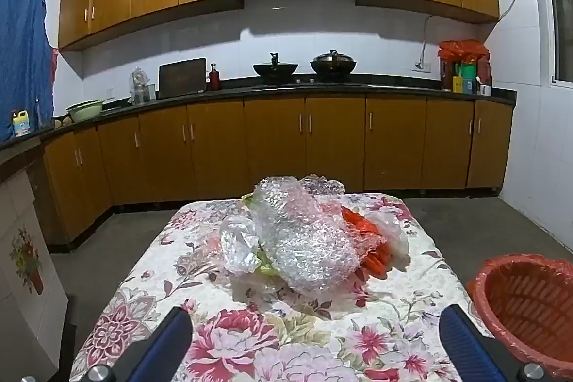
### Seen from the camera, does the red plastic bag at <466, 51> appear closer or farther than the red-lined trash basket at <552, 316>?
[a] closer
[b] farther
b

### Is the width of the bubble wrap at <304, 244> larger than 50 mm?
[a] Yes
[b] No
a

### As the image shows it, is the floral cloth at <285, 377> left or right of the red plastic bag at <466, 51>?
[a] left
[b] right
a

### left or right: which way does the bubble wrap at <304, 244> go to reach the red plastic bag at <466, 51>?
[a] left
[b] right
b

